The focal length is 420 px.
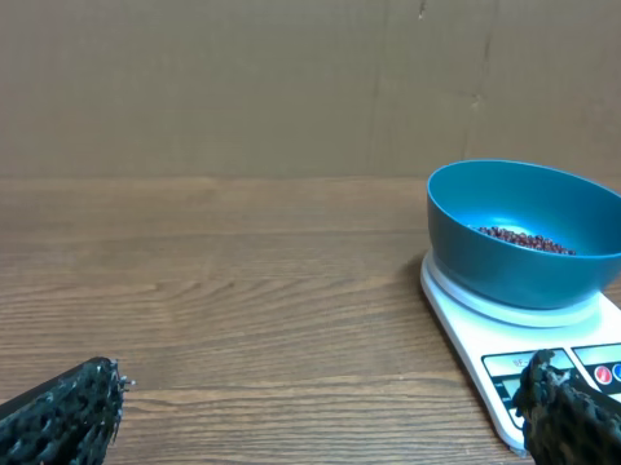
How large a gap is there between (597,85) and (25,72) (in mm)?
769

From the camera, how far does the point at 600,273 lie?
275mm

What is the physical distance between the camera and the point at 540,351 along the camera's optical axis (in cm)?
28.2

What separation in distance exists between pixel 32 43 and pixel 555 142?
723 millimetres

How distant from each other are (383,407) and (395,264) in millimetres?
175

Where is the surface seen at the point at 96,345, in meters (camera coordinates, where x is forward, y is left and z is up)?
(0.326, 0.164, -0.087)

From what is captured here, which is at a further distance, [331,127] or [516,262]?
[331,127]

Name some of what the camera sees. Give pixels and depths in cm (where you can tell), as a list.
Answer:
- scale (584,375)
- bowl (537,233): 39.9 cm
- brown cardboard wall (298,78): 55.5 cm

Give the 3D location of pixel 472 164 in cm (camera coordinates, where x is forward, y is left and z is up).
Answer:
(39.8, -15.6, 6.5)

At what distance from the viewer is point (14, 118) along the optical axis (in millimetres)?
554

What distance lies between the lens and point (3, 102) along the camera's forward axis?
544 millimetres

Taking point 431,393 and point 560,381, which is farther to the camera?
point 431,393

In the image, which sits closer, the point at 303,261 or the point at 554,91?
the point at 303,261

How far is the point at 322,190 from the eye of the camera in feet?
1.90

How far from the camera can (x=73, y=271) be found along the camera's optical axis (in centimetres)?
40.5

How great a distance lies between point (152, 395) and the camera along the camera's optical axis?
28.8cm

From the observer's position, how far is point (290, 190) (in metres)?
0.58

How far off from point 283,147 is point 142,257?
26.1 cm
